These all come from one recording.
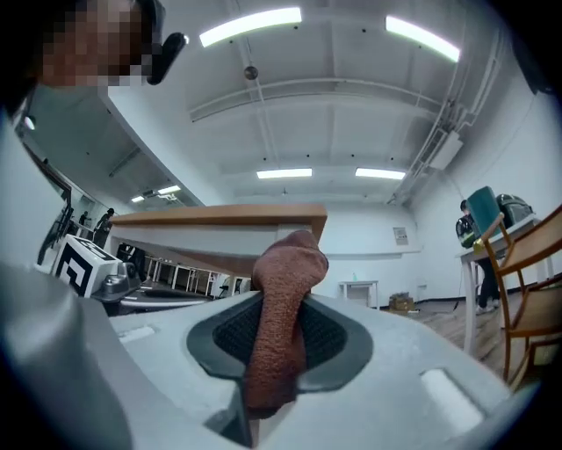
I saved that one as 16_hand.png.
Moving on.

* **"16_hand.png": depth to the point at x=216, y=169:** 3.07 m.
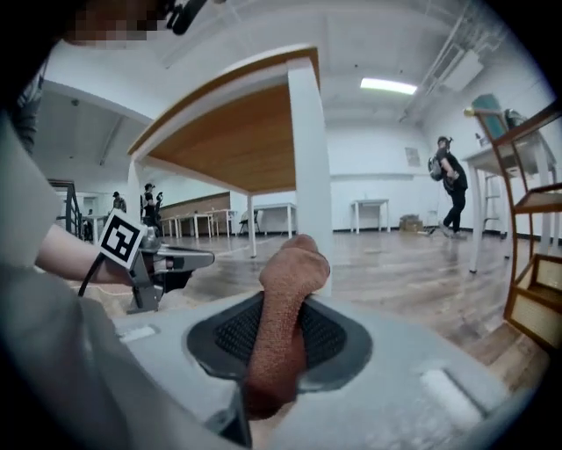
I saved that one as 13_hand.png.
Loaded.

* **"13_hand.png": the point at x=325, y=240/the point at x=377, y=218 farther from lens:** The point at x=377, y=218.
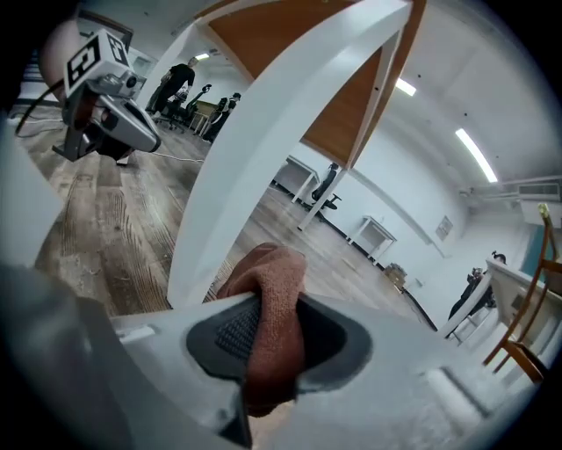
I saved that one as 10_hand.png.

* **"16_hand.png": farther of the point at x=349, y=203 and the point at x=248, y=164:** The point at x=349, y=203.
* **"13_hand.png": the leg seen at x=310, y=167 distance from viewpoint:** 0.18 m.
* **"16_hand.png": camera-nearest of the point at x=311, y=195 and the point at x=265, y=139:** The point at x=265, y=139.
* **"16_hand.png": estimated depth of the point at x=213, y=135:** 2.44 m.
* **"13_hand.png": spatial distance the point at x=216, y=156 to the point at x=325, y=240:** 0.67 m.
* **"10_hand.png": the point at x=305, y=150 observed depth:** 3.08 m.
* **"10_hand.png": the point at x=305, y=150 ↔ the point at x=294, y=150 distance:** 0.28 m.
